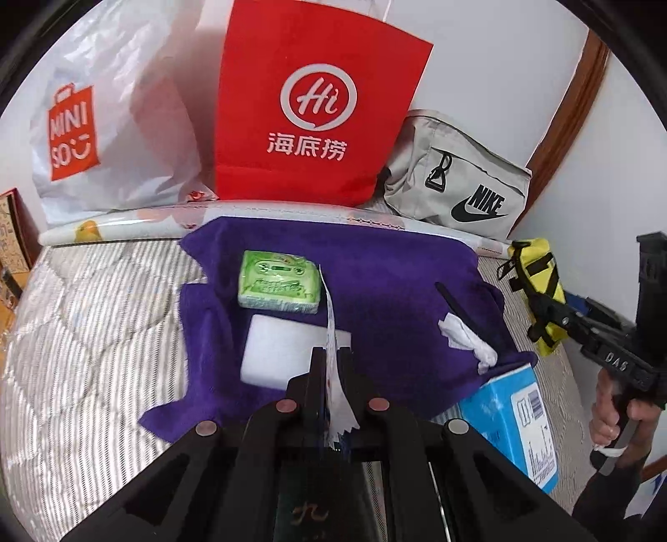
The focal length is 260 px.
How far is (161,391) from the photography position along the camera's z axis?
16.5cm

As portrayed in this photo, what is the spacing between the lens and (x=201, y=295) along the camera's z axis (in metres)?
0.179

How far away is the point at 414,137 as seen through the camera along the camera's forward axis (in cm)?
31.1

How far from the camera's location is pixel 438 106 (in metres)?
0.353

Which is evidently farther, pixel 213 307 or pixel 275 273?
pixel 275 273

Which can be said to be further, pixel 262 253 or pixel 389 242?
pixel 389 242

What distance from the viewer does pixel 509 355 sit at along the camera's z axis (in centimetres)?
24.3

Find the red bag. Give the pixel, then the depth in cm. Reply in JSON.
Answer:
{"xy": [317, 104], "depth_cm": 23.0}

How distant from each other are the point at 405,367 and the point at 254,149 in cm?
29.6

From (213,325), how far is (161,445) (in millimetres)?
110

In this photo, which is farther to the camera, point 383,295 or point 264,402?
point 383,295

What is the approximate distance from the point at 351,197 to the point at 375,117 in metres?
0.125

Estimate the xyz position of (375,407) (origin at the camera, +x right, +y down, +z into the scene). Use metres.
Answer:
(0.014, 0.036, 0.071)

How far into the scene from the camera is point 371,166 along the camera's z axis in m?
0.315

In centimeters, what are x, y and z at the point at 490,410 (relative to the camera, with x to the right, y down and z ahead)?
(14.8, 11.1, 18.2)

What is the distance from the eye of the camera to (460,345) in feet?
0.865

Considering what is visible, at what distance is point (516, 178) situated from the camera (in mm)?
369

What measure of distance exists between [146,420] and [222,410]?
0.062 metres
